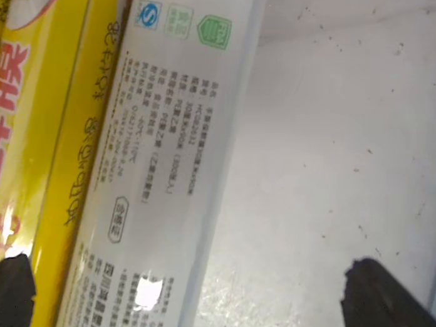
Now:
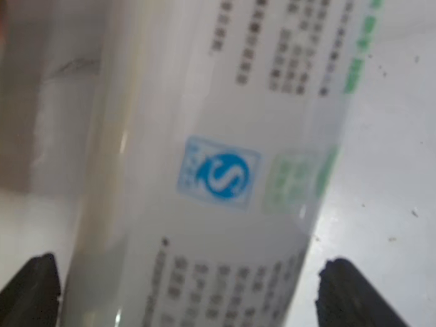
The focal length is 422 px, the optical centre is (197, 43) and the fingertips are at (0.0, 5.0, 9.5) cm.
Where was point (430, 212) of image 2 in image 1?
[381, 151]
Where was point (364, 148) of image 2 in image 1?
[331, 100]
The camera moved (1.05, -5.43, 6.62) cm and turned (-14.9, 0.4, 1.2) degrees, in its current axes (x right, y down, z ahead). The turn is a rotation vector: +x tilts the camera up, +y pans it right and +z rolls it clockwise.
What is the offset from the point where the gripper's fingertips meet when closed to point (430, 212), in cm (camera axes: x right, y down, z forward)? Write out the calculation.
Same point in image 1: (381, 151)
Lens distortion: small
Corrected for the turn = (381, 151) rotated by (14.9, -0.4, -1.2) degrees = (373, 35)
Parallax in y = 35 − 212 = -177 px
Pixels from centre = 35 − 43 = -8 px
Depth = (focal length × move down − pixels from centre × move ahead) / parallax = (422 × (-5.43) − (-8) × 6.62) / (-177) = (-2291.46 − (-52.96)) / (-177) = -2238.5 / (-177) = 12.6 cm
Right of the camera ≈ 7.0 cm
Down from the camera ≈ 4.8 cm
Offset = (right, down, depth) − fingertips = (7.0, 4.8, 12.6) − (0.0, 5.0, 9.5) = (7.0, -0.2, 3.1) cm
Between the fingers? no
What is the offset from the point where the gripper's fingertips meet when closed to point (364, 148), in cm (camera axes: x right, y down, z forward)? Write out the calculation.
Same point in image 1: (331, 100)
Lens distortion: small
Corrected for the turn = (331, 100) rotated by (14.9, -0.4, -1.2) degrees = (328, -13)
Parallax in y = -13 − 148 = -161 px
Pixels from centre = -13 − 43 = -56 px
Depth = (focal length × move down − pixels from centre × move ahead) / parallax = (422 × (-5.43) − (-56) × 6.62) / (-161) = (-2291.46 − (-370.72)) / (-161) = -1920.74 / (-161) = 11.9 cm
Right of the camera ≈ 4.7 cm
Down from the camera ≈ 2.8 cm
Offset = (right, down, depth) − fingertips = (4.7, 2.8, 11.9) − (0.0, 5.0, 9.5) = (4.7, -2.2, 2.4) cm
Between the fingers? no
